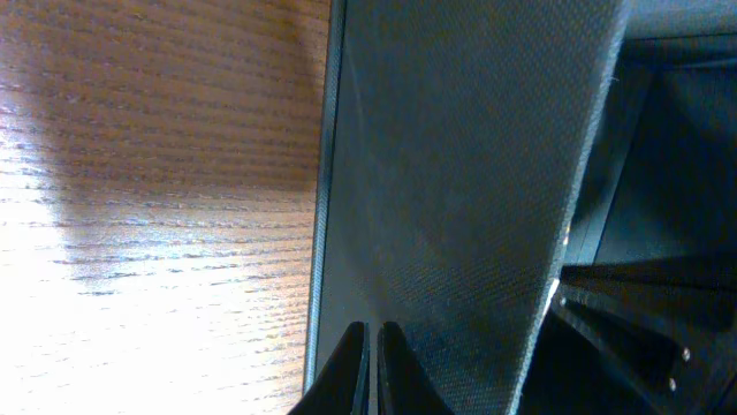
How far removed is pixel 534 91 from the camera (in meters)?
0.063

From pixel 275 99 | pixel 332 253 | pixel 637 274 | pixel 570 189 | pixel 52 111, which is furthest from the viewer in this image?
pixel 637 274

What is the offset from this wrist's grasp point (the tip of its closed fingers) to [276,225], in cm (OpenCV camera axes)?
(-2.9, -2.8, 2.5)

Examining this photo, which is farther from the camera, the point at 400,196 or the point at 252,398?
the point at 252,398

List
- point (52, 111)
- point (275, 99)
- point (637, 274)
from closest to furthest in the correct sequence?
point (52, 111) < point (275, 99) < point (637, 274)

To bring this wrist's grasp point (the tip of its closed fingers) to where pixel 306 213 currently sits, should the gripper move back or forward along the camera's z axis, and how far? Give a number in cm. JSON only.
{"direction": "forward", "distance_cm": 3.0}

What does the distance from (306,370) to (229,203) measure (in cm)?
7.7

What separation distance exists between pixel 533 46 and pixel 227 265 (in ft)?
0.329

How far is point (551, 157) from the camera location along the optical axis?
0.061 metres

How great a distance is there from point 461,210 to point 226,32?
0.242 feet

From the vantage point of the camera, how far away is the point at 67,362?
100 millimetres

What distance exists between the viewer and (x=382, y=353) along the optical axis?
77mm

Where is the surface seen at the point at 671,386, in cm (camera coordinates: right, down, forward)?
(11.3, 6.7, 13.9)

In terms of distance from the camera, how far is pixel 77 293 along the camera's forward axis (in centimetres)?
9.6

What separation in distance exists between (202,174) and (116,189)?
0.067 ft

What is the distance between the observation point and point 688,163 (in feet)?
0.632

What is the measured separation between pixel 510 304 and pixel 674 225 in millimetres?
190

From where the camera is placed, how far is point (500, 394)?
0.247 ft

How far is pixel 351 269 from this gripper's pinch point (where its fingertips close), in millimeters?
32

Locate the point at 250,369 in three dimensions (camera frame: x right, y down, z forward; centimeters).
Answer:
(-4.3, 5.8, 13.3)

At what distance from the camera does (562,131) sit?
5.9 cm

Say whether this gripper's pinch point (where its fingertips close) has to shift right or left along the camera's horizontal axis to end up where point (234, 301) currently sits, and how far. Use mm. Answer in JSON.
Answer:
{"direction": "left", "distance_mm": 43}

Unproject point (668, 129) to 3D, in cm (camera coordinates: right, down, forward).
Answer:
(15.9, -4.2, 19.7)

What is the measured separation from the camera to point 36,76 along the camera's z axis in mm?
79

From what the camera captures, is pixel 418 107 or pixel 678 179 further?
pixel 678 179

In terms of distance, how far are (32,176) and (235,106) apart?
1.91 inches
